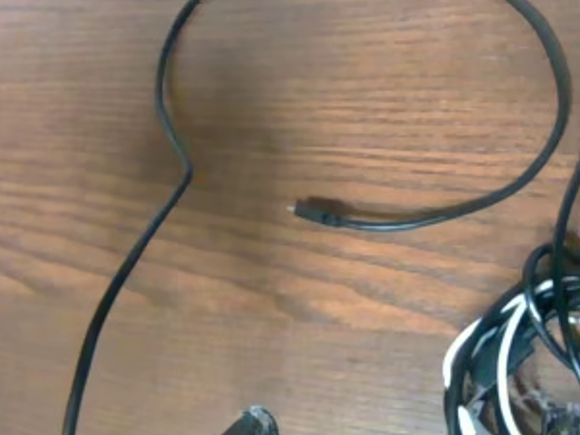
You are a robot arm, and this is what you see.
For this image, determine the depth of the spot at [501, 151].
About 29.5cm.
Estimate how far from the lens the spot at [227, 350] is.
About 33.8cm.
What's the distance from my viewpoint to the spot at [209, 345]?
About 34.4cm.
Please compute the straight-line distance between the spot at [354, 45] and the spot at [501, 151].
About 10.5cm.
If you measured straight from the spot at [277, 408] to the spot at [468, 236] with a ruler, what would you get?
About 12.9cm.
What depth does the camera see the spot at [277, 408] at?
About 31.7cm.
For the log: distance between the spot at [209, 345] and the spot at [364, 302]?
About 9.0cm.
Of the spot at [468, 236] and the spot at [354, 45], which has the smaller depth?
The spot at [468, 236].
